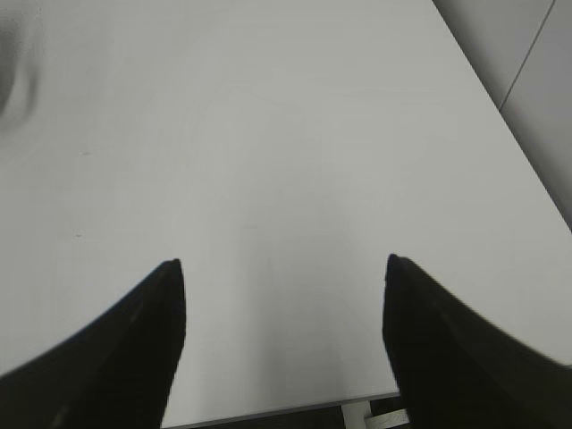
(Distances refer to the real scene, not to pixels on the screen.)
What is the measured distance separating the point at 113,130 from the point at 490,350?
43.0 cm

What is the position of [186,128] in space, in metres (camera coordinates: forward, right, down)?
(0.442, -0.103, -0.071)

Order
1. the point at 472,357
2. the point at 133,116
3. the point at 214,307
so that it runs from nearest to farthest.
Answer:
the point at 472,357 < the point at 214,307 < the point at 133,116

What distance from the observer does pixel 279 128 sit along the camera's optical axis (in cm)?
44.2

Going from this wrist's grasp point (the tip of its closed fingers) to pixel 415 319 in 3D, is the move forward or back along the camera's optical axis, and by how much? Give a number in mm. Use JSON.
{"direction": "back", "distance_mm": 24}

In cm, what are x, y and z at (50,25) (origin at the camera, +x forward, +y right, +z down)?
(53.2, -28.6, -20.8)

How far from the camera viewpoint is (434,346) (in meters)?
0.087

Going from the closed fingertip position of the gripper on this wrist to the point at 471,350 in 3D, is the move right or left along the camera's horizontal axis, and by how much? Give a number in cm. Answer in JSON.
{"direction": "right", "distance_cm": 3.3}

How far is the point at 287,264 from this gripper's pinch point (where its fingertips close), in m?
0.241

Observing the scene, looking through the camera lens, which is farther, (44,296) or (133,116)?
(133,116)

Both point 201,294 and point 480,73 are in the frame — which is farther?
point 480,73

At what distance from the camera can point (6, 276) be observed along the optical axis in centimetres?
35.6

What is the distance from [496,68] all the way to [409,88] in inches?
4.05

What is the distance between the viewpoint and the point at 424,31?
527mm

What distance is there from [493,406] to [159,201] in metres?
0.363

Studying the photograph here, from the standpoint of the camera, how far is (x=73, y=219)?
1.262 ft

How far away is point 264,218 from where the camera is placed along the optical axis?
38.5 centimetres

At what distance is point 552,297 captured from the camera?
1.135 ft

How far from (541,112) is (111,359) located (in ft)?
1.524

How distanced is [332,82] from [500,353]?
16.99 inches

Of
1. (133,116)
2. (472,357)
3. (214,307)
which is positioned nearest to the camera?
(472,357)

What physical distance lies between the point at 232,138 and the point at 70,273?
188 millimetres

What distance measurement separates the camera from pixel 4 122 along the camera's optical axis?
445mm

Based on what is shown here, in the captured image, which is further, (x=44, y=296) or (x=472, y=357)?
(x=44, y=296)

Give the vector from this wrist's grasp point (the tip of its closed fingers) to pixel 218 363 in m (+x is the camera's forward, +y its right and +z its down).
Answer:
(0.198, -0.049, 0.094)

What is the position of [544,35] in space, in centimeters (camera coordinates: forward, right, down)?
(41.0, 23.8, -15.1)

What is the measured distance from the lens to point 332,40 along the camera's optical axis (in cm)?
51.8
